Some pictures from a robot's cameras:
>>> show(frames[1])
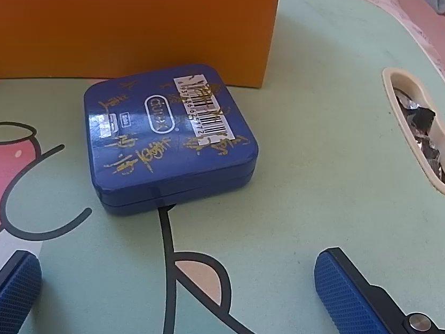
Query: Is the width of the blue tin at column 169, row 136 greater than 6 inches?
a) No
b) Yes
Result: a
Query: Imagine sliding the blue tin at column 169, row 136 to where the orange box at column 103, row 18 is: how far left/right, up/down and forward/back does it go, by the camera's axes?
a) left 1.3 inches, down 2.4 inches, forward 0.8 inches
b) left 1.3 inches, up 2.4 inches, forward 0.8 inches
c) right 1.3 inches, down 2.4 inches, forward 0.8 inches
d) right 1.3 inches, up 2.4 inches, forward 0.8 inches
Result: b
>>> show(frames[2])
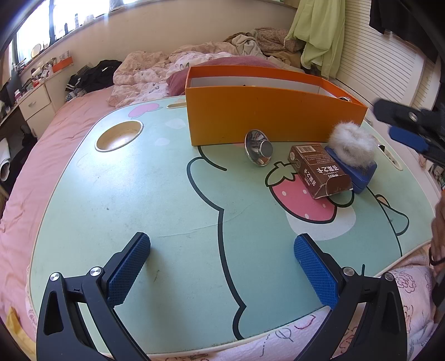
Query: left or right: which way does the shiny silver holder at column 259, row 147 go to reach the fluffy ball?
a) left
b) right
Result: b
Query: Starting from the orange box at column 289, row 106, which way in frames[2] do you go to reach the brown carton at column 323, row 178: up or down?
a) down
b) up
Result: a
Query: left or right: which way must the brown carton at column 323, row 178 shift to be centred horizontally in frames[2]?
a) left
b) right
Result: a
